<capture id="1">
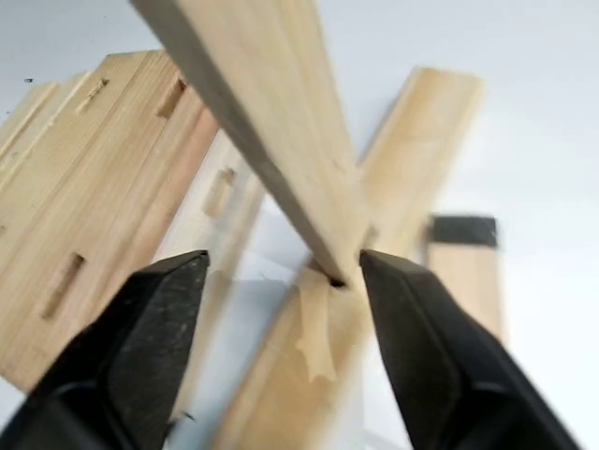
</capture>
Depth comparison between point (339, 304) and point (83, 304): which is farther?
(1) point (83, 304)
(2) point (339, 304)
1
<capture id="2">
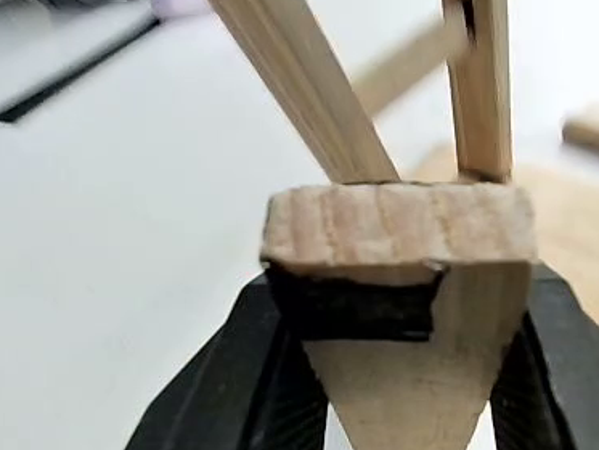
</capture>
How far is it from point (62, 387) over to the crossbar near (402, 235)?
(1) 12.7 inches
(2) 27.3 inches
1
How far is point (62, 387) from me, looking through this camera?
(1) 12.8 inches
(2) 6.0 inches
1
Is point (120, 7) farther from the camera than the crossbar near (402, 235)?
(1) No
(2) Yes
2
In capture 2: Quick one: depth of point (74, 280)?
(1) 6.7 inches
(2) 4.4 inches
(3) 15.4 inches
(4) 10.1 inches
3
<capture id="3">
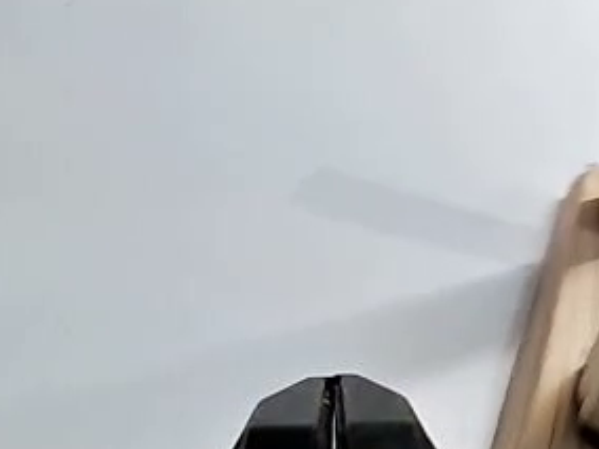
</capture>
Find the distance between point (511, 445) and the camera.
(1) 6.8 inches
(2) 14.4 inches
1
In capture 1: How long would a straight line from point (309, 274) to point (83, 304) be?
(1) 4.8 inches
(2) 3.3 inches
1
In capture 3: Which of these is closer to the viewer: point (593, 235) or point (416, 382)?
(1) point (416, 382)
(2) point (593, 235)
1
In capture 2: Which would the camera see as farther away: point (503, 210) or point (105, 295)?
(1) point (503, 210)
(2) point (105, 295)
2
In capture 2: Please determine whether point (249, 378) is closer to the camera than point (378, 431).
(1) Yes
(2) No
1
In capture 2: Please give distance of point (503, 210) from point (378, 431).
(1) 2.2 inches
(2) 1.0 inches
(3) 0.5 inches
1
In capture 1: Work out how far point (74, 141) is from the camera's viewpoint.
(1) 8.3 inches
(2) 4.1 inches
1
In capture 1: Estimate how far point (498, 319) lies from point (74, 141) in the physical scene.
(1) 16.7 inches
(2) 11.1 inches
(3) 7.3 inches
2
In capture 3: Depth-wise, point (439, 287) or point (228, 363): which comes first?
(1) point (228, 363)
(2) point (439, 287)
1
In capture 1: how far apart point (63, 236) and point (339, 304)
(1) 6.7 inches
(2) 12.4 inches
1
